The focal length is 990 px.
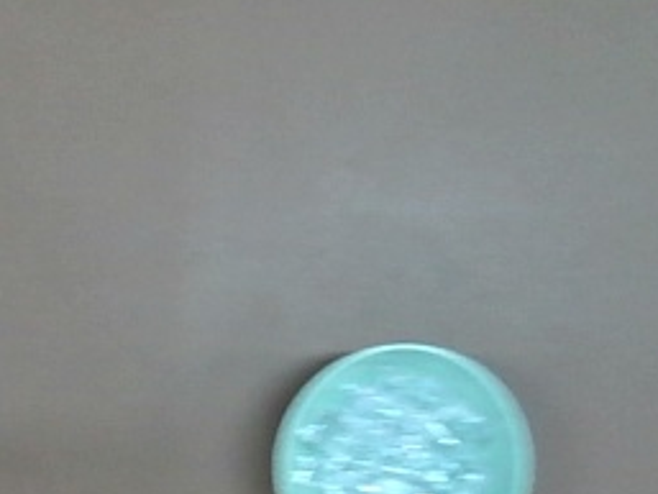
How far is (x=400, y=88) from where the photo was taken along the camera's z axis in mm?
608

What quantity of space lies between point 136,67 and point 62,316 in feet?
0.496

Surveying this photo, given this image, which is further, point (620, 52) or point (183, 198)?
point (620, 52)

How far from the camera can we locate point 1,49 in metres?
0.577

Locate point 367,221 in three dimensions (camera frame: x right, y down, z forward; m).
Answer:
(0.021, -0.013, 0.599)

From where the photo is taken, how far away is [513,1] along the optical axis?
62.1 cm

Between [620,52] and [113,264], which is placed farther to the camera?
[620,52]

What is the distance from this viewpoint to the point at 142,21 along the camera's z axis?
0.590 meters

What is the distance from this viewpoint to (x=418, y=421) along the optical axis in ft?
1.875

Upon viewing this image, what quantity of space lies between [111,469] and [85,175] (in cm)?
17.4

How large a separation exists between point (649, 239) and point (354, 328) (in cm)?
17.9

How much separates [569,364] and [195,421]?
0.730 feet

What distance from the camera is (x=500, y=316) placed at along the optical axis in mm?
606

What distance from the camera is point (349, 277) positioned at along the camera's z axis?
1.953 ft

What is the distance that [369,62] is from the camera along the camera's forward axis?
0.607 metres

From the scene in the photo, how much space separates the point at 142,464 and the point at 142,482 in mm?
11

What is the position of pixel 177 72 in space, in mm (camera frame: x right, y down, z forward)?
(-89, -100, 591)

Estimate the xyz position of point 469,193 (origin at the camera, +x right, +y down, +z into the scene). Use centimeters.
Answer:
(7.9, -2.9, 60.9)

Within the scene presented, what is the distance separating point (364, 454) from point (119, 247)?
7.35 inches

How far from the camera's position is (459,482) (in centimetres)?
57.0
